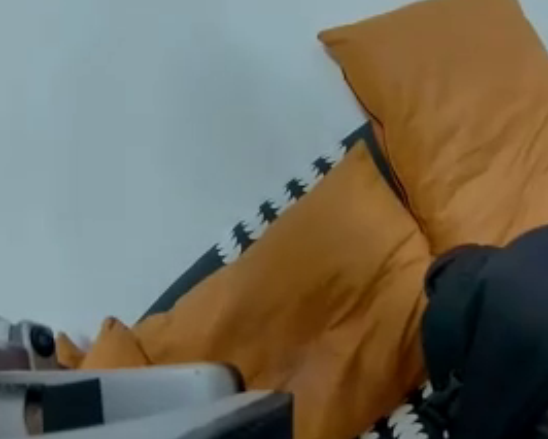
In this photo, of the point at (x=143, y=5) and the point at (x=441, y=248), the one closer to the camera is the point at (x=441, y=248).
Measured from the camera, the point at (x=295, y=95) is 23.4 inches away.
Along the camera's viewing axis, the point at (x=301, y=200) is 20.9 inches out.
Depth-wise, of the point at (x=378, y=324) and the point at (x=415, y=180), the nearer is the point at (x=378, y=324).
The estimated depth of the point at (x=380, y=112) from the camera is 19.5 inches.
